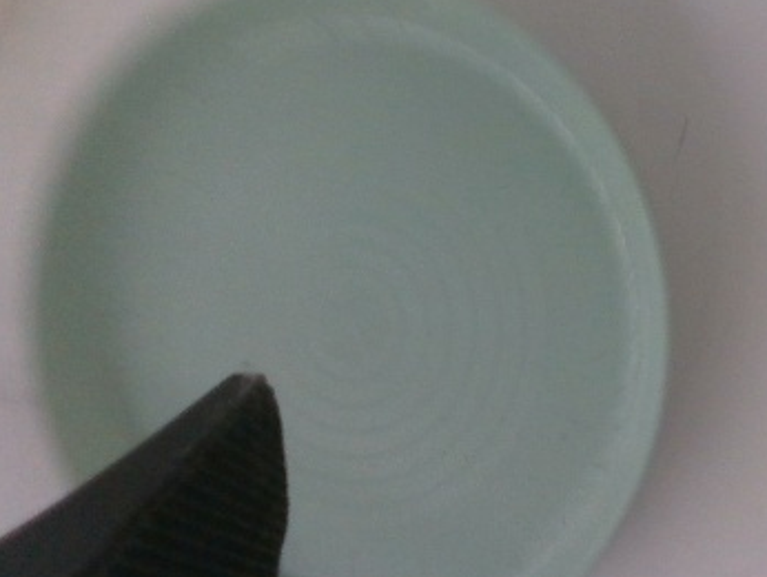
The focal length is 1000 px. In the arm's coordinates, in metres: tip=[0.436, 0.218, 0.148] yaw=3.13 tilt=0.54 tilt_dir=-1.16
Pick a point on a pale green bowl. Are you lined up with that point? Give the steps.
Pale green bowl: pixel (349, 214)
Where the gripper would land: (688, 400)
Error right in the image ≈ -0.090 m
Error up in the image ≈ 0.049 m
Image right, in the arm's axes = (cos(yaw), sin(yaw)) = (cos(3.13), sin(3.13)) = (-1.000, 0.012)
Image up, in the arm's axes = (-sin(yaw), cos(yaw)) = (-0.012, -1.000)
Move = error right × image right + error up × image up = -0.090 × (-1.000, 0.012) + 0.049 × (-0.012, -1.000) = (0.089, -0.050) m
Target = tip + move = (0.436, 0.218) + (0.089, -0.050) = (0.525, 0.168) m
Length of the move = √(0.089² + (-0.050)²) = 0.102 m
Lined up (within 0.02 m)? 0.102 ≥ 0.02, so no
